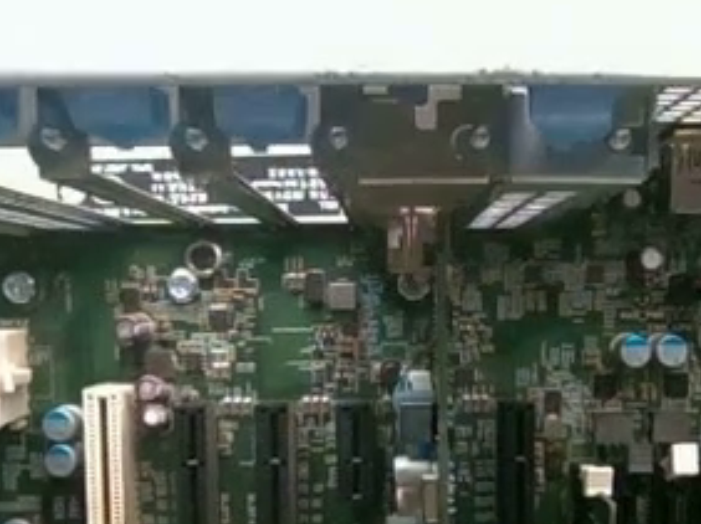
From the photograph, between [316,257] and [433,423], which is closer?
[433,423]

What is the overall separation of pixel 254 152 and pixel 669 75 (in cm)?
6.4

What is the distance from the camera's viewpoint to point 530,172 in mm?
143

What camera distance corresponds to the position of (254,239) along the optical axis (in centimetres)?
25.5

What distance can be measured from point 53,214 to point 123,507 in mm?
76

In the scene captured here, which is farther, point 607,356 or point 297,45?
point 607,356

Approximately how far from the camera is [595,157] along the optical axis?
14.2 cm

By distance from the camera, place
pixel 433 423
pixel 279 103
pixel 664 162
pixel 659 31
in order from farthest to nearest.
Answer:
pixel 664 162
pixel 433 423
pixel 279 103
pixel 659 31

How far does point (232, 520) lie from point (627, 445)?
4.10 inches

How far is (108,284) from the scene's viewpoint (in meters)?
0.256

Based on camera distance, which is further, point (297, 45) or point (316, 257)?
point (316, 257)

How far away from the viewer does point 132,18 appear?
10.5 centimetres

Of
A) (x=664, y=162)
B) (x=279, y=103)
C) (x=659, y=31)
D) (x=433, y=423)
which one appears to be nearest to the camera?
(x=659, y=31)

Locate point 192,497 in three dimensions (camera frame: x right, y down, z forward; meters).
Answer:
(-0.040, 0.061, 0.250)

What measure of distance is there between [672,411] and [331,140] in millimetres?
144

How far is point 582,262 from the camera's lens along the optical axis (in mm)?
250

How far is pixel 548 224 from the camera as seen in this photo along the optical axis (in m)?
0.250

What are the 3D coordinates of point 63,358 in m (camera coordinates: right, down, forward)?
(-0.073, 0.025, 0.255)

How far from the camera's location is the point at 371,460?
24.8 centimetres

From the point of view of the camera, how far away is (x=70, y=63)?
0.348 ft

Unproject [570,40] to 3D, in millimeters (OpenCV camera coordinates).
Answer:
(23, -23, 103)

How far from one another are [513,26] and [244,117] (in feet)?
0.147

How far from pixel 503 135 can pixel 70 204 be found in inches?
3.83
